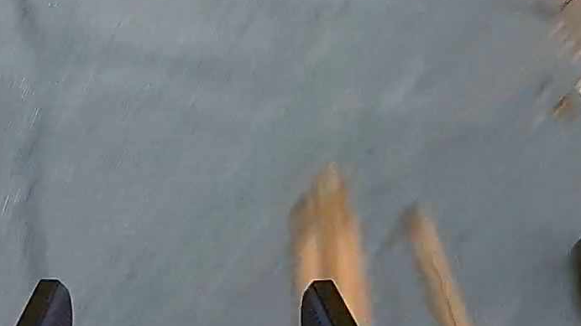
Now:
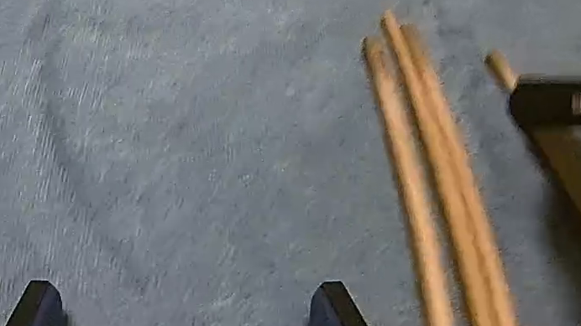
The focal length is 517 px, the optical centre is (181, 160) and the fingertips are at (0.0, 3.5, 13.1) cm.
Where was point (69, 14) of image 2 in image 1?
[53, 141]
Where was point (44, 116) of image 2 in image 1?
[24, 247]
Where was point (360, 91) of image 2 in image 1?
[285, 245]
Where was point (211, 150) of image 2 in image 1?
[154, 292]
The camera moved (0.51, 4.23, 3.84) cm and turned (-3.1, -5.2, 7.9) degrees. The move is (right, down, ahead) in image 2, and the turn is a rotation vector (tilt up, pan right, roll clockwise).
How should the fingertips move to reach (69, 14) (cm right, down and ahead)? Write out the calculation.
Match in image 1: (53, 141)
Lens distortion: small
Corrected for the turn = (53, 141) rotated by (3.1, 5.2, -7.9) degrees = (98, 128)
Disparity in y = 128 − 14 = 114 px
Pixels from centre = 128 − 160 = -32 px
Depth = (focal length × move down − pixels from centre × move ahead) ÷ disparity = (517 × 4.23 − (-32) × 3.84) ÷ 114 = (2186.91 − (-122.88)) ÷ 114 = 2309.79 ÷ 114 = 20.3 cm
Right of the camera ≈ -4.6 cm
Down from the camera ≈ -6.0 cm
From the fingertips = (right, down, depth) − fingertips = (-4.6, -6.0, 20.3) − (0.0, 3.5, 13.1) = (-4.6, -9.5, 7.2) cm
Would closing now pinch that exact spot? no
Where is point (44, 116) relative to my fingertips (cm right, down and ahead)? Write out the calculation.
Match in image 1: (24, 247)
Lens distortion: small
Corrected for the turn = (24, 247) rotated by (3.1, 5.2, -7.9) degrees = (86, 234)
Disparity in y = 234 − 116 = 118 px
Pixels from centre = 234 − 160 = 74 px
Depth = (focal length × move down − pixels from centre × move ahead) ÷ disparity = (517 × 4.23 − 74 × 3.84) ÷ 118 = (2186.91 − 284.16) ÷ 118 = 1902.75 ÷ 118 = 16.1 cm
Right of the camera = (x − centre x) × depth ÷ focal length = (44 − 181) × 16.1 ÷ 517 = -4.3 cm
Down from the camera = (y − centre y) × depth ÷ focal length = (116 − 160) × 16.1 ÷ 517 = -1.4 cm
From the fingertips = (right, down, depth) − fingertips = (-4.3, -1.4, 16.1) − (0.0, 3.5, 13.1) = (-4.3, -4.9, 3.0) cm
Would closing now pinch that exact spot? no
